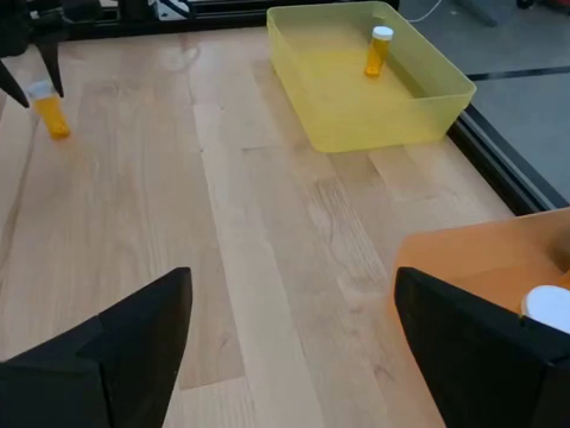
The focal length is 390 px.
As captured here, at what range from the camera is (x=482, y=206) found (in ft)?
1.353

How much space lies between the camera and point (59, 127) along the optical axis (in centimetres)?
42.2

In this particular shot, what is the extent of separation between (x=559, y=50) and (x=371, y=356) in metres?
3.082

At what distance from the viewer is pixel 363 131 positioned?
1.422 feet

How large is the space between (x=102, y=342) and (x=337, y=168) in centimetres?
38.8

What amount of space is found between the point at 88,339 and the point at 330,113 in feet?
1.219

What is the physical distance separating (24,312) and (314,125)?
33.1 centimetres

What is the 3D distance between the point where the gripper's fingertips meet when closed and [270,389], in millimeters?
196

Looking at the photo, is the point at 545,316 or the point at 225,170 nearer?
the point at 545,316

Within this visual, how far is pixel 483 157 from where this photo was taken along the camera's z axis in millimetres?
440

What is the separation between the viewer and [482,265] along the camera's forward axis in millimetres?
346

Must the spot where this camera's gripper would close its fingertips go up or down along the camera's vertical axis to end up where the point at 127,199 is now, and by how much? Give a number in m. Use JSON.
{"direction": "up", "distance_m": 0.034}

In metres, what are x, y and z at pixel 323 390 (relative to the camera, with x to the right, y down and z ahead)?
(0.027, 0.126, 0.277)

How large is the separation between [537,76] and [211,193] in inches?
102.68

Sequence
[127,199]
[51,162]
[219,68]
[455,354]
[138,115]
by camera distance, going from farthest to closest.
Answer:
[219,68] > [138,115] > [51,162] > [127,199] > [455,354]

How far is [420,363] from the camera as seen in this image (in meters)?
0.095

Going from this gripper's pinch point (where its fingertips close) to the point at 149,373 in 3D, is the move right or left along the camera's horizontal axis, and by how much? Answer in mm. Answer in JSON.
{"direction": "left", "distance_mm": 29}

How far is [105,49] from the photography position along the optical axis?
56.8 centimetres

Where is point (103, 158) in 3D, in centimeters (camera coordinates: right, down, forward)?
(-20.2, -6.2, 41.3)

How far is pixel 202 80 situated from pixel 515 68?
2484 millimetres

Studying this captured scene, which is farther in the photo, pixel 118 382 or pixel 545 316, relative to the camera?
pixel 545 316

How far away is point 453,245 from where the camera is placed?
309mm

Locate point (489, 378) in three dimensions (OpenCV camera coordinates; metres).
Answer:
(0.037, 0.030, 0.072)

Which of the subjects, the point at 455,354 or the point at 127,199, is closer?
the point at 455,354

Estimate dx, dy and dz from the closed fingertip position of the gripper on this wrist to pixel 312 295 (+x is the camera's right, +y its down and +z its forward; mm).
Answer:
(21, 49, 217)

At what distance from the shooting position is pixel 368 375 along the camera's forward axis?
28.7cm

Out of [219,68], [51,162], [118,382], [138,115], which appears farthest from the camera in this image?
[219,68]
